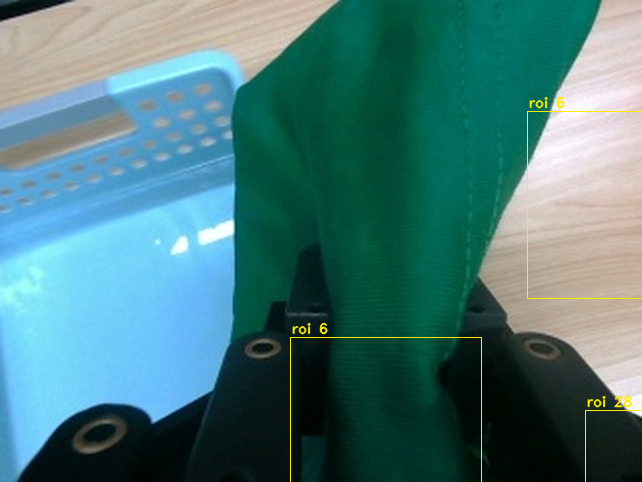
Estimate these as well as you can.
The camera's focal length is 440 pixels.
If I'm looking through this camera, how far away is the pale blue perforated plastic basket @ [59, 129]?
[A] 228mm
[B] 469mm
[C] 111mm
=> A
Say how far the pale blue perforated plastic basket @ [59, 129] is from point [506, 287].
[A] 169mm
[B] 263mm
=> B
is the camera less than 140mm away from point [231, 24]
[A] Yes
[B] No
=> B
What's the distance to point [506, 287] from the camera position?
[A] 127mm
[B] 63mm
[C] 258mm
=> C
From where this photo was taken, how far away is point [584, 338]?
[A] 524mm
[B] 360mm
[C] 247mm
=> C
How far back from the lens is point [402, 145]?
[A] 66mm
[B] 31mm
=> A
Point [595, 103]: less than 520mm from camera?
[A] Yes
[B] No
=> A
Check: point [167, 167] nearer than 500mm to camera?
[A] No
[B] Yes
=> B
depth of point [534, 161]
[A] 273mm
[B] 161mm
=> A
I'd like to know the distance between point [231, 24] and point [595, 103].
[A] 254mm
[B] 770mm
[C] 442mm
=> A
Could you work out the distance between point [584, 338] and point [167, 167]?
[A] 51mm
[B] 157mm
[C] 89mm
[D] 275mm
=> D
